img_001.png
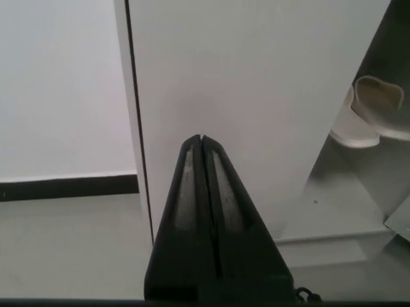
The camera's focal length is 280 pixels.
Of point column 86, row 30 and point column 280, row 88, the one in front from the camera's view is point column 280, row 88.
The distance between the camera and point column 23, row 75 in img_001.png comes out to 51.9 centimetres.
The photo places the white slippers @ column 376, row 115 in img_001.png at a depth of 48.7 centimetres.
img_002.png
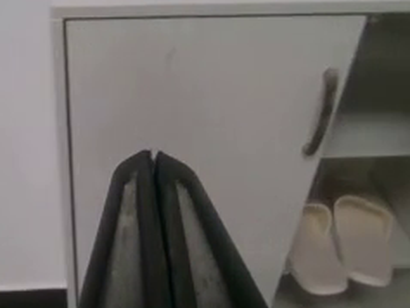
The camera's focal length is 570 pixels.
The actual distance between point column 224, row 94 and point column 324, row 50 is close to 8.8 centimetres.
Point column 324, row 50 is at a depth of 50.1 centimetres.
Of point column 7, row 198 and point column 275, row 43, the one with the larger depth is point column 7, row 198.
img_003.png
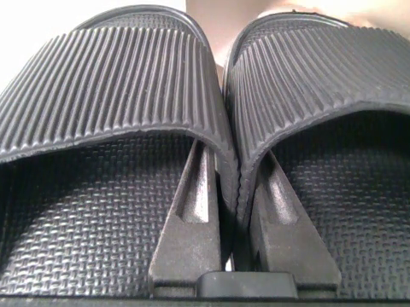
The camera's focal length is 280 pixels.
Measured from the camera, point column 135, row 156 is 13.5 centimetres away.
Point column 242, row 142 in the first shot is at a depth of 35.7 centimetres.
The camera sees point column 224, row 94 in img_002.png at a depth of 50.2 centimetres.
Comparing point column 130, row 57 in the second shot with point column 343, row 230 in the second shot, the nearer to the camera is point column 130, row 57 in the second shot.
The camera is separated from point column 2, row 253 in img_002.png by 96.3 centimetres.
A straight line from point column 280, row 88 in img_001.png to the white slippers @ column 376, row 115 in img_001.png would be 26.2 centimetres long.
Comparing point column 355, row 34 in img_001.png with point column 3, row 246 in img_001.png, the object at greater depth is point column 3, row 246 in img_001.png.
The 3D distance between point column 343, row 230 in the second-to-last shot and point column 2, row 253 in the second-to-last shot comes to 56.5 centimetres.
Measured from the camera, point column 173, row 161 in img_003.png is 13.4 centimetres away.
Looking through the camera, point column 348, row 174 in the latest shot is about 14.6 centimetres away.
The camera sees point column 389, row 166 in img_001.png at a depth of 60.0 centimetres.
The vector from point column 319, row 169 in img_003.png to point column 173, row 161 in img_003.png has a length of 7.6 centimetres.
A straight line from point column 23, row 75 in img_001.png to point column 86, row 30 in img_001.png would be 16.1 centimetres long.
